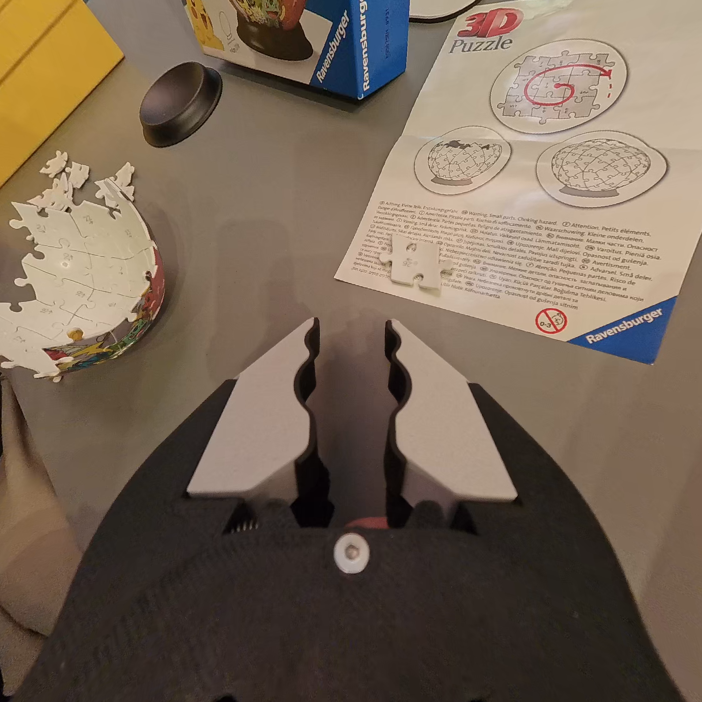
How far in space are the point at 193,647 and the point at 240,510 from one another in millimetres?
23

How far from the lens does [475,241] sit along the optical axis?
0.153 meters

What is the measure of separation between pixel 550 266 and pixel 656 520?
0.349 ft

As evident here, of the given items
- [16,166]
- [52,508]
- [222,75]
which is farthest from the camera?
[16,166]

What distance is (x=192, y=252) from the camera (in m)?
0.219

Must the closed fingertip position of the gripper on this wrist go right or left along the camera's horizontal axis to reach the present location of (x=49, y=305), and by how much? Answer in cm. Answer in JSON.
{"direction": "left", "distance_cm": 20.9}

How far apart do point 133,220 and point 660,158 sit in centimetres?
28.3

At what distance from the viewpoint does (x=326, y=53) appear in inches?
7.15

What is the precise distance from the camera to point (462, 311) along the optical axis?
146mm

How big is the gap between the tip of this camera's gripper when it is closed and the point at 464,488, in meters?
0.102

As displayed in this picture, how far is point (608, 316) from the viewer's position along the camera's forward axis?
0.411 feet

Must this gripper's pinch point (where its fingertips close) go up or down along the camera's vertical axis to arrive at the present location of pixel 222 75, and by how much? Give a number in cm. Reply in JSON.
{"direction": "up", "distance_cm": 23.9}

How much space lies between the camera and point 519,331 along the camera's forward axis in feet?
0.443

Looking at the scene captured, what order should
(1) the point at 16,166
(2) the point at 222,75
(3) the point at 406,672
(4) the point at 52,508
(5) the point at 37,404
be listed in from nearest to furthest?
1. (3) the point at 406,672
2. (4) the point at 52,508
3. (5) the point at 37,404
4. (2) the point at 222,75
5. (1) the point at 16,166

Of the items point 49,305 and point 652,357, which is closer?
point 652,357

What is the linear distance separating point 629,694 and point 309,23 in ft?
0.929

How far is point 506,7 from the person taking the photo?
0.615 ft

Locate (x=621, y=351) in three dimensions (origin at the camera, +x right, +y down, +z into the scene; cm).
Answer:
(11.1, 0.0, 12.1)

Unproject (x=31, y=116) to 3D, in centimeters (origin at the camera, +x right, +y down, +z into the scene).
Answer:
(-36.3, -26.6, 33.4)

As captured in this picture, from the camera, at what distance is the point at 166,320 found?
0.683 ft

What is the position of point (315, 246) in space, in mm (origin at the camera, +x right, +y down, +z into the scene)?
(-22, -66, 185)

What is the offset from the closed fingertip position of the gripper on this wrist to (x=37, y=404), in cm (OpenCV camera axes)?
(-24.2, 5.6, 7.4)

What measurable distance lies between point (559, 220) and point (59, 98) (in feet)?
1.734

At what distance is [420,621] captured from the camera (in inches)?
1.67

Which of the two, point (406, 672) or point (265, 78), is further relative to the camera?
point (265, 78)

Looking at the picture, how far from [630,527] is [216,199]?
0.298m

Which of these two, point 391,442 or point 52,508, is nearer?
point 391,442
